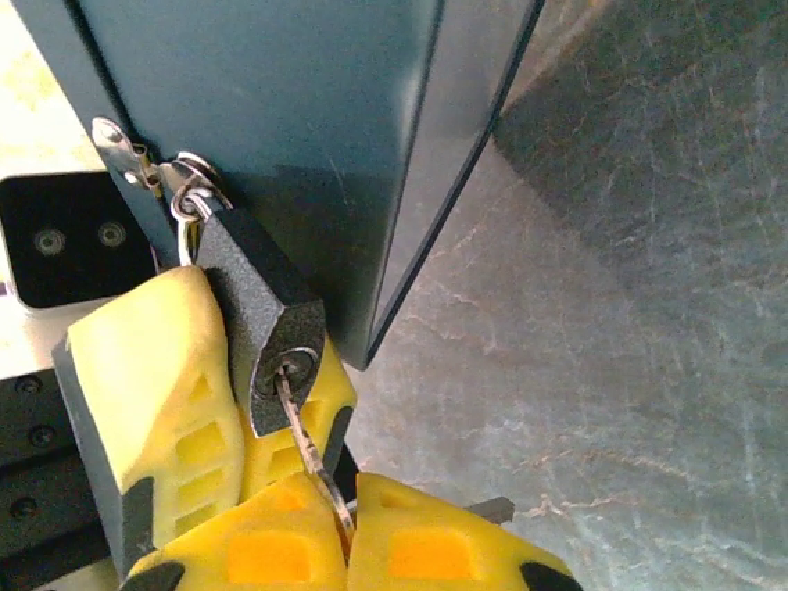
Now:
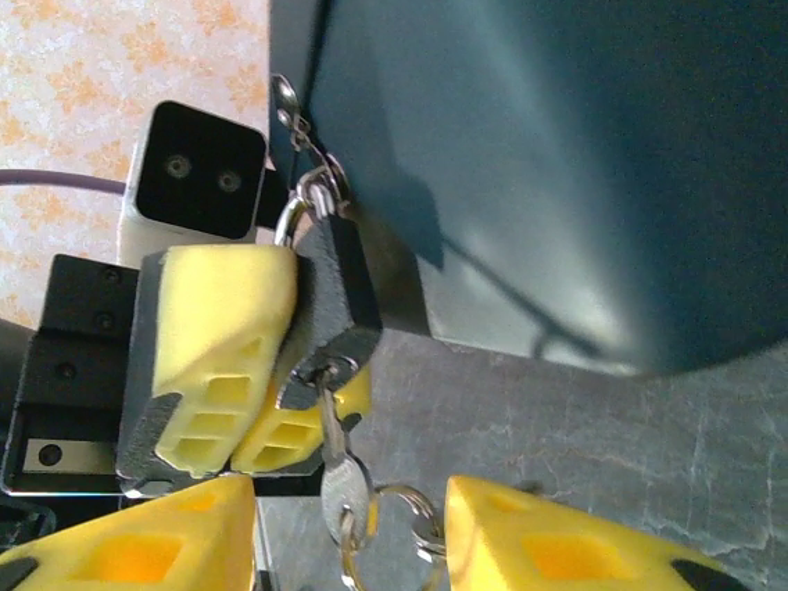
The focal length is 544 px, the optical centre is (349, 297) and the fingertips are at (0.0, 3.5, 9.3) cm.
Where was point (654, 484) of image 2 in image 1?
[705, 495]
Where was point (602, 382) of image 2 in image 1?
[613, 369]
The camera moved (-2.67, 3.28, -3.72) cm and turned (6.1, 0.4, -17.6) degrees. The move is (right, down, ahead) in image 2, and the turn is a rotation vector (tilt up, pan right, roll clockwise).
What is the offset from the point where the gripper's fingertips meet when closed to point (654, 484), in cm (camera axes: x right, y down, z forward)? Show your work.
In image 1: (705, 495)
Lens distortion: small
Corrected for the turn = (705, 495) rotated by (-6.1, -0.4, 17.6) degrees = (630, 667)
Shift in y = 667 - 484 = 183 px
Pixels from centre = 667 - 297 = 370 px
Depth = (focal length · move down - pixels from centre · move ahead) / shift = (544 · 3.28 - 370 · (-3.72)) / 183 = (1784.32 - (-1376.4)) / 183 = 3160.72 / 183 = 17.3 cm
Right of the camera = (x - centre x) · depth / focal length = (654 - 349) · 17.3 / 544 = 9.7 cm
Down from the camera = (y - centre y) · depth / focal length = (484 - 297) · 17.3 / 544 = 5.9 cm
From the fingertips = (right, down, depth) - fingertips = (9.7, 5.9, 17.3) - (0.0, 3.5, 9.3) = (9.7, 2.4, 8.0) cm
Between the fingers? no
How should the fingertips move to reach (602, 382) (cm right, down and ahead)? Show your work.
In image 1: (613, 369)
Lens distortion: small
Corrected for the turn = (613, 369) rotated by (-6.1, -0.4, 17.6) degrees = (572, 506)
Shift in y = 506 - 382 = 124 px
Pixels from centre = 506 - 297 = 209 px
Depth = (focal length · move down - pixels from centre · move ahead) / shift = (544 · 3.28 - 209 · (-3.72)) / 124 = (1784.32 - (-777.48)) / 124 = 2561.8 / 124 = 20.7 cm
Right of the camera = (x - centre x) · depth / focal length = (602 - 349) · 20.7 / 544 = 9.6 cm
Down from the camera = (y - centre y) · depth / focal length = (382 - 297) · 20.7 / 544 = 3.2 cm
From the fingertips = (right, down, depth) - fingertips = (9.6, 3.2, 20.7) - (0.0, 3.5, 9.3) = (9.6, -0.3, 11.4) cm
Between the fingers? no
